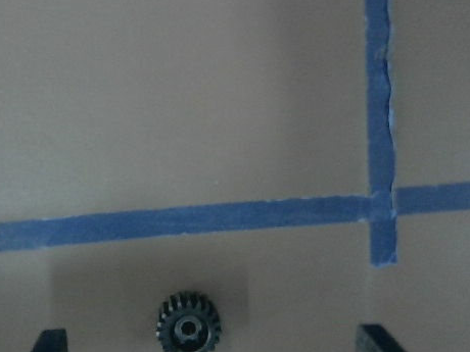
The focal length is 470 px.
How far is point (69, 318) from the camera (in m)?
0.17
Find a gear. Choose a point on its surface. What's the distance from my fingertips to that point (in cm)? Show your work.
Where the fingertips would meet: pixel (208, 337), depth ≈ 16.0 cm
Gear: pixel (190, 323), depth ≈ 16.4 cm
Ahead = object depth - fingertip depth = 16.4 - 16.0 = 0.4 cm
Right of the fingertips ≈ -0.6 cm
Down from the fingertips ≈ -0.3 cm
Distance = √(ahead² + right² + down²) = √(0.4² + (-0.6)² + (-0.3)²) = 0.8 cm
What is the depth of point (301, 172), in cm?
16.6
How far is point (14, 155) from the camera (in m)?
0.16
